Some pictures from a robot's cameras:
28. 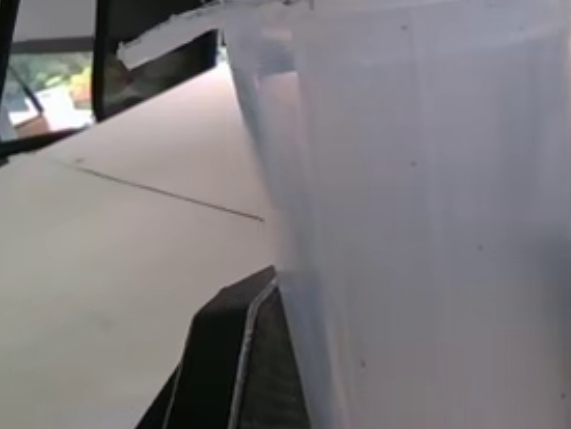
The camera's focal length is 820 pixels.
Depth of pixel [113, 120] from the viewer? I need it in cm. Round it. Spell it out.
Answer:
Seventy centimetres
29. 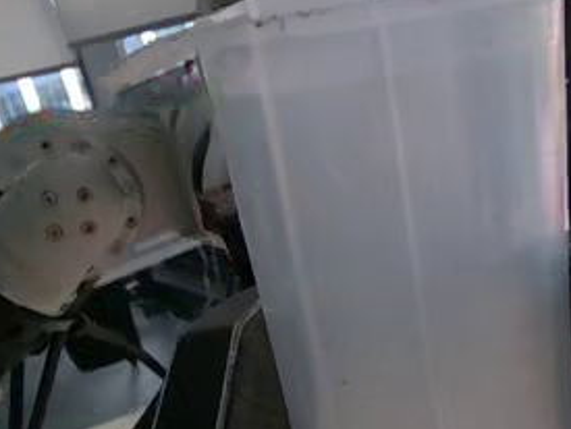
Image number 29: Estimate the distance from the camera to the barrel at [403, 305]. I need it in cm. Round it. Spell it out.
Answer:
Eight centimetres
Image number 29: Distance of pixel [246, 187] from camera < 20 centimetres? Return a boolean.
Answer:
True
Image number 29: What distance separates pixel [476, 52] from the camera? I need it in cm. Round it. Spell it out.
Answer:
Seven centimetres
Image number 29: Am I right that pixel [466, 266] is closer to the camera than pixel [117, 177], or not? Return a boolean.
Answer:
True
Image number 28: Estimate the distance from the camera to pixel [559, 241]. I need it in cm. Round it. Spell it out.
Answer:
Eight centimetres
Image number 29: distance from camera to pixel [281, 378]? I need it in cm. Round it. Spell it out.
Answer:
Nine centimetres
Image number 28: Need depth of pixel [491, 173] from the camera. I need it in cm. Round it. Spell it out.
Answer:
Eight centimetres
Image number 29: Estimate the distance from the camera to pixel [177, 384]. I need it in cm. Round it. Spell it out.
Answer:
Eight centimetres
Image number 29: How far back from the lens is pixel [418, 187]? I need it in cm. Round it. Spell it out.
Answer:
Seven centimetres
